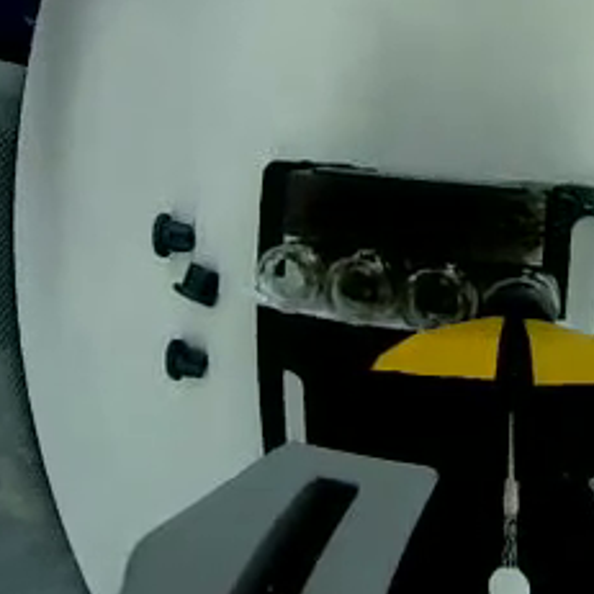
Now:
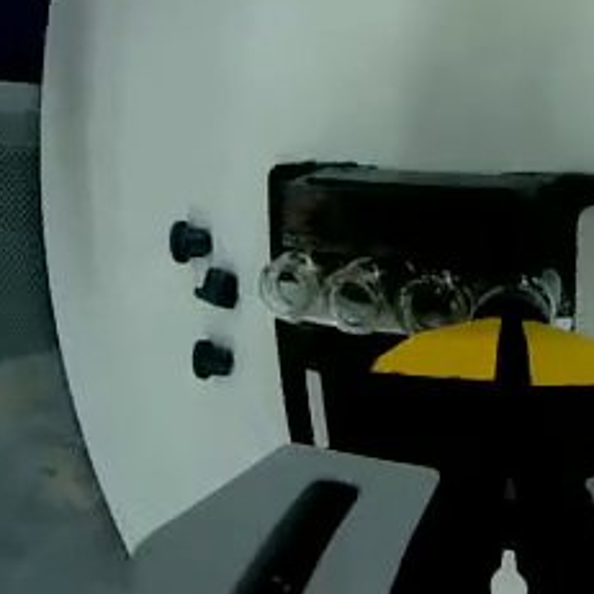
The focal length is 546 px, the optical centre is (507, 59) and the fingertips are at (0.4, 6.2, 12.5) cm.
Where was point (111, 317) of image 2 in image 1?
[79, 312]
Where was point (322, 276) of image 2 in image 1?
[322, 267]
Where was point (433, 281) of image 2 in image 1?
[437, 273]
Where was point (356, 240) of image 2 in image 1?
[358, 232]
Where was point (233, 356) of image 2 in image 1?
[208, 358]
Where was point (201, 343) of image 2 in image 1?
[175, 342]
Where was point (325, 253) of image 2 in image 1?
[325, 244]
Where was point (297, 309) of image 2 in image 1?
[292, 301]
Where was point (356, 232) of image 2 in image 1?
[358, 226]
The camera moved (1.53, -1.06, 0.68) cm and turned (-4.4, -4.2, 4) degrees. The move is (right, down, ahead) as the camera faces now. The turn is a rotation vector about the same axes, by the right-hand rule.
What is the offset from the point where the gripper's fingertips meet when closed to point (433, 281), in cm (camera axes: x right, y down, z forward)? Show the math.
Match in image 1: (437, 273)
Lens distortion: noticeable, but triangulation still works here
Corrected for the turn = (437, 273) rotated by (4.4, 4.2, -4) degrees = (492, 228)
Disparity in x = 492 - 433 = 59 px
Pixels from centre = 492 - 507 = -15 px
Depth = (focal length × move right - pixels from centre × move ahead) / disparity = (546 × 1.53 - (-15) × 0.68) / 59 = (835.38 - (-10.2)) / 59 = 845.58 / 59 = 14.3 cm
Right of the camera ≈ -2.1 cm
Down from the camera ≈ 6.2 cm
From the fingertips = (right, down, depth) - fingertips = (-2.1, 6.2, 14.3) - (0.4, 6.2, 12.5) = (-2.5, 0.0, 1.8) cm
Between the fingers? no
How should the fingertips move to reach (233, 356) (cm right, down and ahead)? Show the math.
Match in image 1: (208, 358)
Lens distortion: noticeable, but triangulation still works here
Corrected for the turn = (208, 358) rotated by (4.4, 4.2, -4) degrees = (286, 314)
Disparity in x = 286 - 233 = 53 px
Pixels from centre = 286 - 507 = -221 px
Depth = (focal length × move right - pixels from centre × move ahead) / disparity = (546 × 1.53 - (-221) × 0.68) / 53 = (835.38 - (-150.28)) / 53 = 985.66 / 53 = 18.6 cm
Right of the camera ≈ -11.6 cm
Down from the camera ≈ 12.6 cm
From the fingertips = (right, down, depth) - fingertips = (-11.6, 12.6, 18.6) - (0.4, 6.2, 12.5) = (-12.0, 6.4, 6.1) cm
Between the fingers? no
